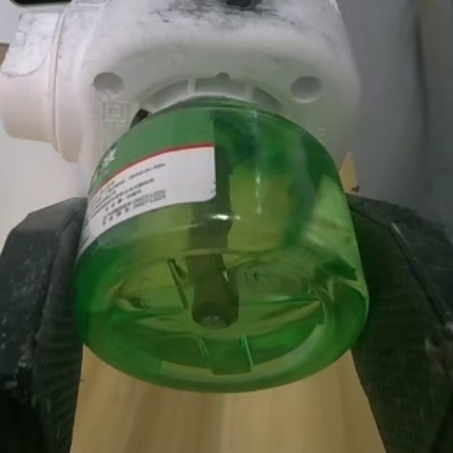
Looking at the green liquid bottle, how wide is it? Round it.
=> 4 centimeters
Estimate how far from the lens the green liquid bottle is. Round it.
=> 8 centimeters
